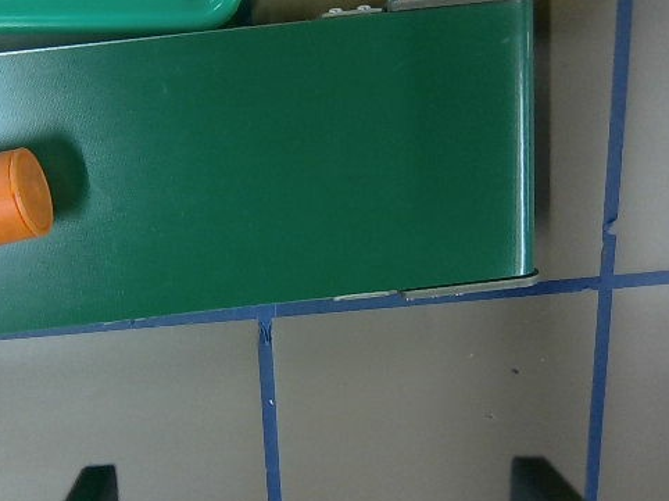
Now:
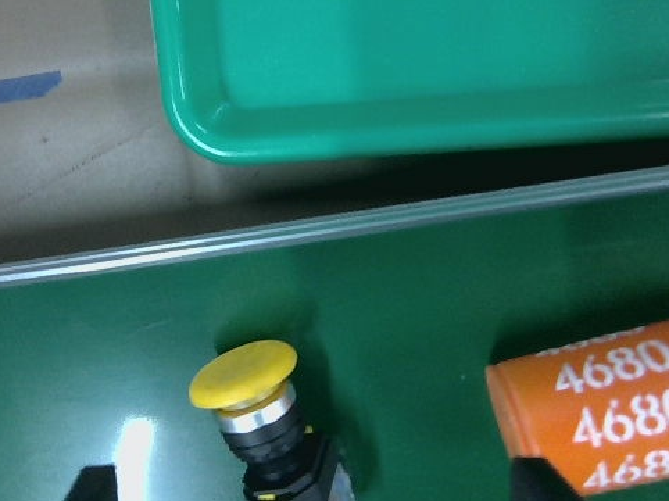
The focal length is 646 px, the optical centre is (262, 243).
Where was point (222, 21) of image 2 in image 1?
out of view
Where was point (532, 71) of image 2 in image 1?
out of view
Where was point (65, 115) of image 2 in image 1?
out of view
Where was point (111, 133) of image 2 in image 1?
out of view
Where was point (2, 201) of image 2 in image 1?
out of view
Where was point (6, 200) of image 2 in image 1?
out of view
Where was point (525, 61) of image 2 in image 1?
out of view
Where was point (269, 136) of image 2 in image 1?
out of view
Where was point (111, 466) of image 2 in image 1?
on the gripper
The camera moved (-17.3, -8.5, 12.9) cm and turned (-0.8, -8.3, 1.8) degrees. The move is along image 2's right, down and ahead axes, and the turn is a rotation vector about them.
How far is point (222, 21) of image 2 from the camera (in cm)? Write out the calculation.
Match in image 1: out of view, so can't triangulate
Estimated depth ≈ 26.7 cm
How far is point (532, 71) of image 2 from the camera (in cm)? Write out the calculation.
Match in image 1: out of view, so can't triangulate
Estimated depth ≈ 26.2 cm
